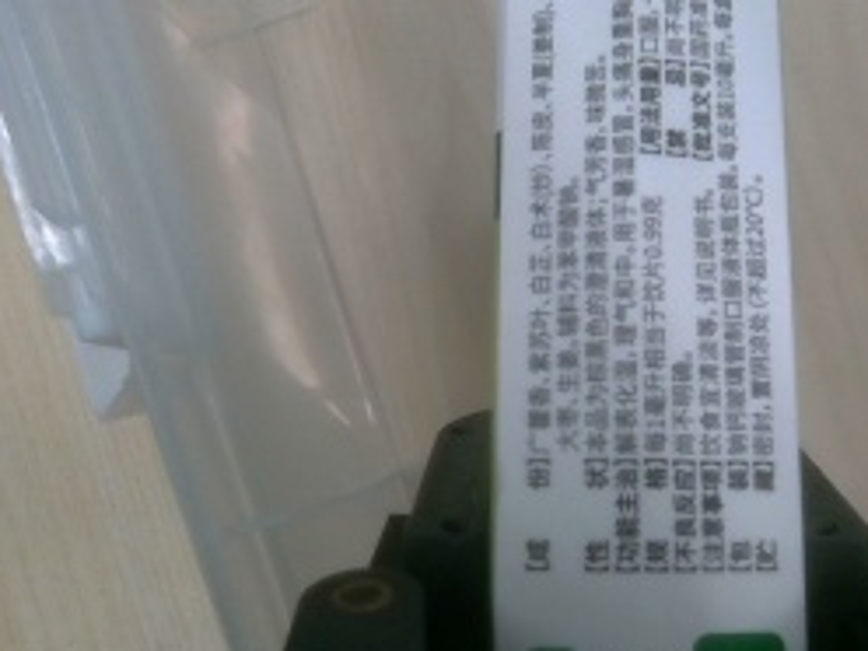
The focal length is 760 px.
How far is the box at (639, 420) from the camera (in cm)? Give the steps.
Actual size ≈ 3.0 cm
Edges: (495, 420), (799, 420)
Size in pixels = 799 - 495 = 304 px
Distance from the camera = focal length · actual size / size in pixels = 760 · 3.0 / 304 = 7.5 cm
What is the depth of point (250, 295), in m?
0.201
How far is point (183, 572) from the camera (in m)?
0.204
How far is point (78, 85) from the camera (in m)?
0.199
